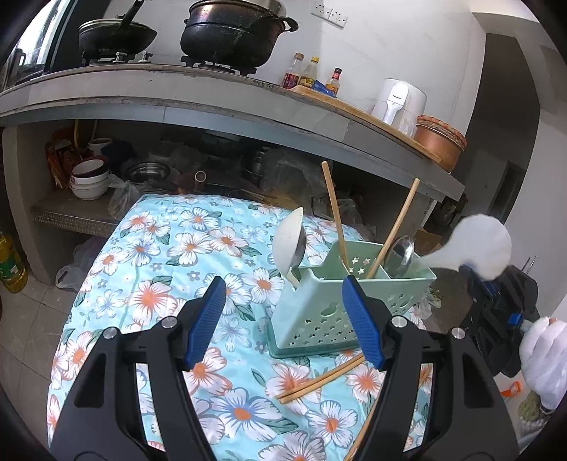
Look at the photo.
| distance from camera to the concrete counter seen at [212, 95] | 12.6 inches |
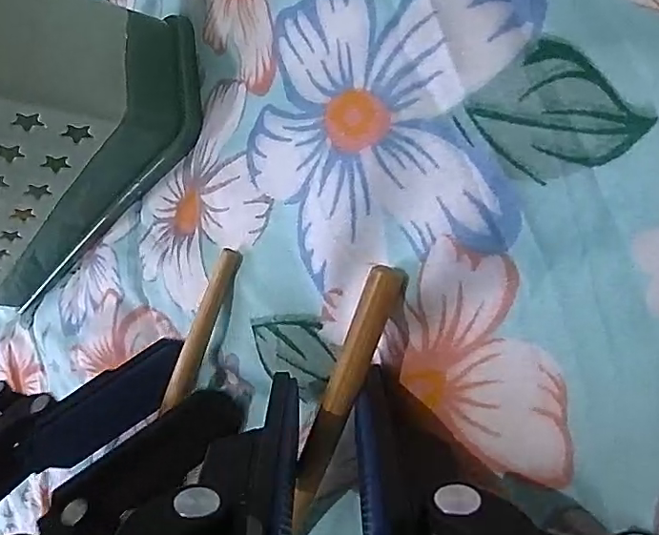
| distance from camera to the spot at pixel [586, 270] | 3.2 inches |
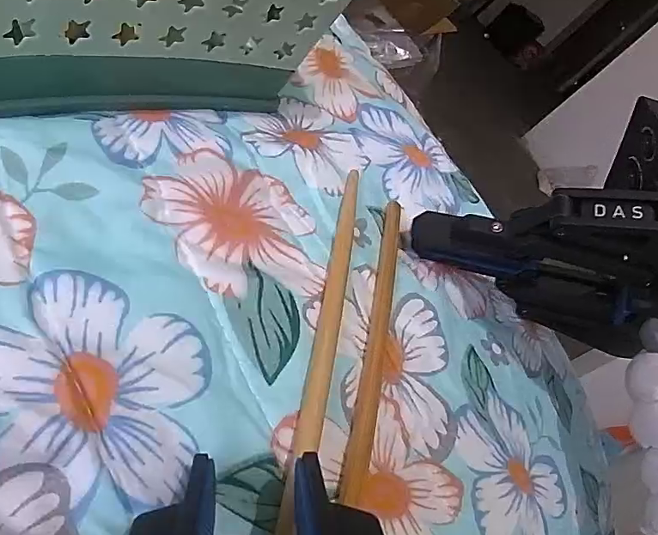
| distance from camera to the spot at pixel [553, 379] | 10.2 inches |
